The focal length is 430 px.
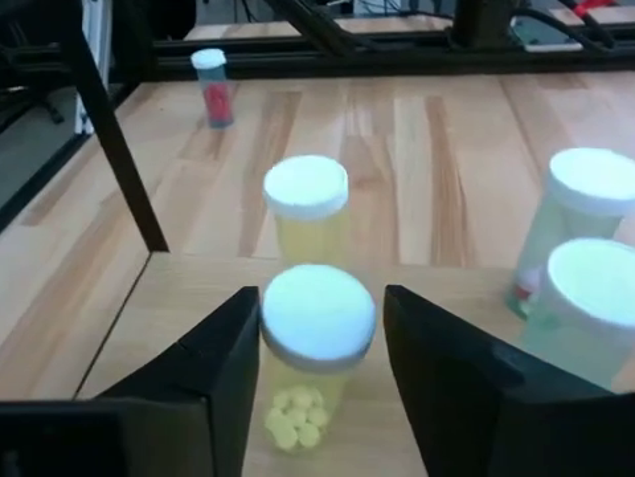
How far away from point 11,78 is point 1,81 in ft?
0.04

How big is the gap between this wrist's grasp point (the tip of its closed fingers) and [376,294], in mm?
71

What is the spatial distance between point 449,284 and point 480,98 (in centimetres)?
27.2

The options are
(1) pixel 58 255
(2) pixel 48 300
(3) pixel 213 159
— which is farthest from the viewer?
(3) pixel 213 159

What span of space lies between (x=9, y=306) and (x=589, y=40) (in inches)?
19.95

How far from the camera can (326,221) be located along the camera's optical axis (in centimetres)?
13.3

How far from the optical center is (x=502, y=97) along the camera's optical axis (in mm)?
392

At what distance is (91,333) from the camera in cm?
22.3

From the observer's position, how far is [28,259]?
0.27m

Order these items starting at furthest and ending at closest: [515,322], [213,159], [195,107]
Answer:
[195,107] → [213,159] → [515,322]

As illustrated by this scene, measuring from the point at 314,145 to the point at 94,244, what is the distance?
181 mm

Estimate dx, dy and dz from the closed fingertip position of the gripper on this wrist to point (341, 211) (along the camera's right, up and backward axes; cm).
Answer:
(0.4, 2.6, -2.6)

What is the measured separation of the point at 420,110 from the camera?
0.38 metres

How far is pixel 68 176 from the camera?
13.21 inches

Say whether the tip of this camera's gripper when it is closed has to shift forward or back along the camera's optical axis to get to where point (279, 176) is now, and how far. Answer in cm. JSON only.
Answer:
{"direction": "forward", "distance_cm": 2.6}

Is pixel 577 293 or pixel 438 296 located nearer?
pixel 577 293

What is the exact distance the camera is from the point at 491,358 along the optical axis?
71 mm

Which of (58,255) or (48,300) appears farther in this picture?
(58,255)

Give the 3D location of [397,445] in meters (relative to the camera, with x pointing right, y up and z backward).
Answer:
(0.024, -0.064, -0.135)

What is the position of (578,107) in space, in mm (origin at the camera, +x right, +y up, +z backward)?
(217, 109, -370)

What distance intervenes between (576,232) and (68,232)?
0.29 metres

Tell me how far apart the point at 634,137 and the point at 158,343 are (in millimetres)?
361

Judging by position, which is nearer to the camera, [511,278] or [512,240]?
[511,278]

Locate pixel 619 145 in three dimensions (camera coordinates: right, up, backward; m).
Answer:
(0.220, 0.068, -0.327)

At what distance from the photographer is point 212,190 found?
0.31m

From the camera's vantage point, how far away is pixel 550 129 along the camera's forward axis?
348 millimetres

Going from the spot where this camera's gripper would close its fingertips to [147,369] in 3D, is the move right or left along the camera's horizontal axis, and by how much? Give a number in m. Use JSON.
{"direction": "left", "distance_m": 0.029}
